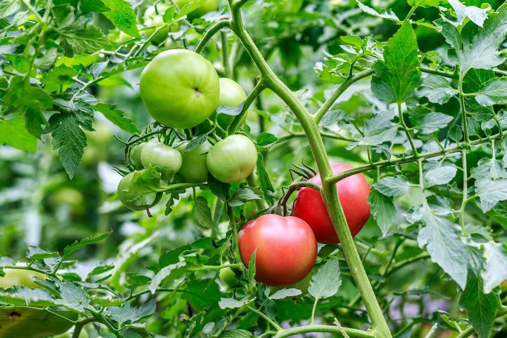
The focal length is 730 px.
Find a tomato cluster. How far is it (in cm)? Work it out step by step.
Location: (187, 111)
Endpoints: (152, 205), (198, 55)
Size in the image = √((198 - 152)² + (205 - 55)²) = 157 px
Actual size ≈ 14.7 cm
Distance = focal length × actual size / size in the image = 730 × 14.7 / 157 = 68.4 cm
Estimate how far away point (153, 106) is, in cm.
67.4
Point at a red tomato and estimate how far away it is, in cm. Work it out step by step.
Location: (347, 200)
Endpoints: (305, 221), (369, 187)
Size in the image = √((369 - 305)² + (221 - 187)²) = 72 px
Actual size ≈ 7.4 cm
Distance = focal length × actual size / size in the image = 730 × 7.4 / 72 = 75.0 cm
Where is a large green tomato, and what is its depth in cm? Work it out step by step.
Location: (180, 89)
Endpoints: (150, 61), (209, 115)
Size in the image = √((209 - 150)² + (115 - 61)²) = 80 px
Actual size ≈ 7.3 cm
Distance = focal length × actual size / size in the image = 730 × 7.3 / 80 = 66.6 cm
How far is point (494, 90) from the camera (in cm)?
65.2
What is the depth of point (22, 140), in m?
0.84
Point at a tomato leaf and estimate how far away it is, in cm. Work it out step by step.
Location: (398, 68)
Endpoints: (388, 102), (409, 23)
Size in the image = √((409 - 388)² + (102 - 23)²) = 82 px
Actual size ≈ 7.0 cm
Distance = focal length × actual size / size in the image = 730 × 7.0 / 82 = 62.3 cm
